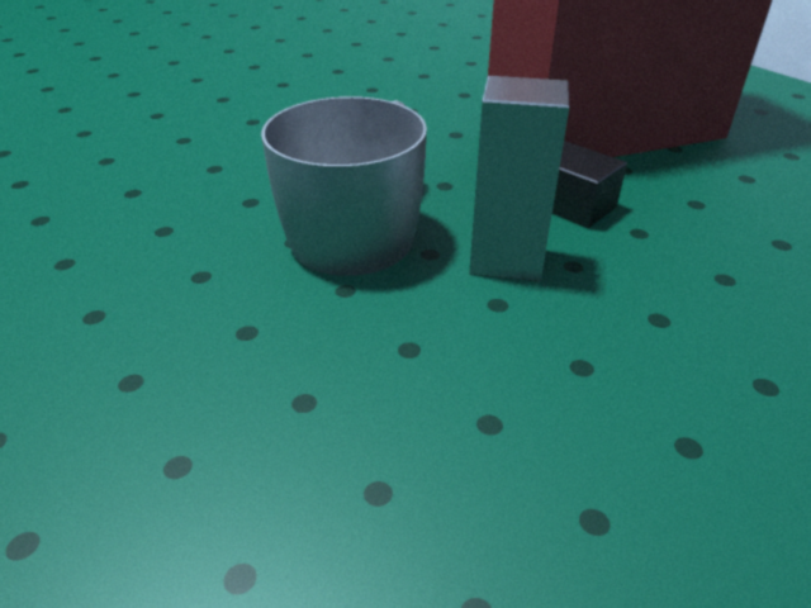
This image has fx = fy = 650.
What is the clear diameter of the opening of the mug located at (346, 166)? approx. 8.6cm
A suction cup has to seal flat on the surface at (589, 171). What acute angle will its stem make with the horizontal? approx. 89 degrees
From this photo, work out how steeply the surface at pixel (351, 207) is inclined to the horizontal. approx. 87 degrees
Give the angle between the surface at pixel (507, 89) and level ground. approx. 0 degrees
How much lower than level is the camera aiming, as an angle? approx. 39 degrees
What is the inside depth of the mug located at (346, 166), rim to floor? approx. 6.7cm
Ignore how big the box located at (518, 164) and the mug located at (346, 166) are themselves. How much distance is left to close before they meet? approx. 3.0cm
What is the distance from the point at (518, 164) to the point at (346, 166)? approx. 8.6cm
